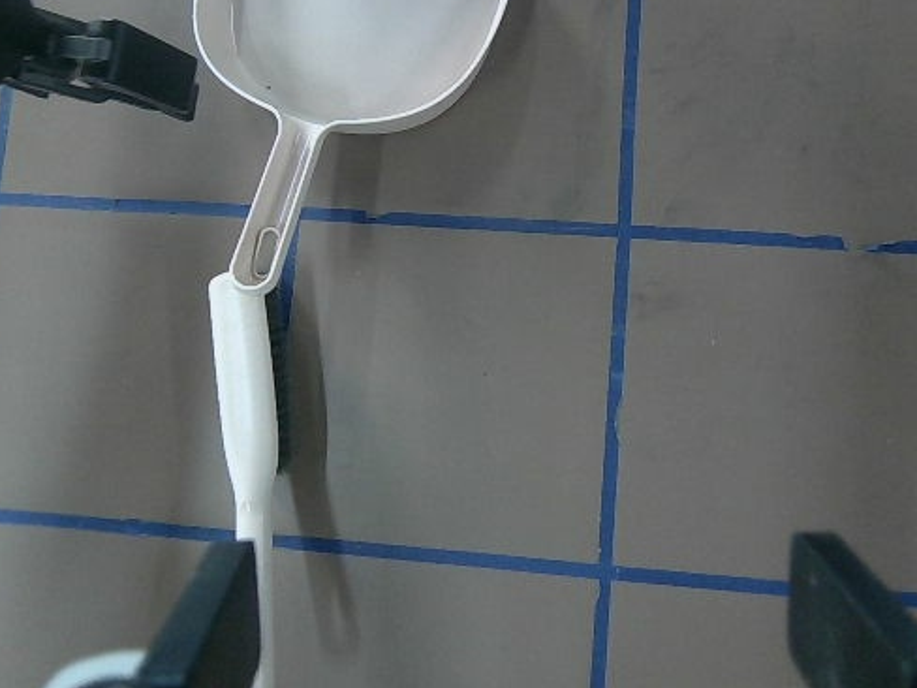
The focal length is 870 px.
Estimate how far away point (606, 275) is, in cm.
62.8
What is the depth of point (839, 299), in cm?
61.0
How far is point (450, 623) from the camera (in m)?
0.608
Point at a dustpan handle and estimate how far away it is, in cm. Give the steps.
Pixel: (269, 230)
Edges: (249, 289), (302, 122)
Size in pixels = √((302 - 249)² + (289 - 122)²) = 175 px
True size ≈ 12.0 cm
Distance = focal length × true size / size in pixels = 870 × 12.0 / 175 = 59.7 cm
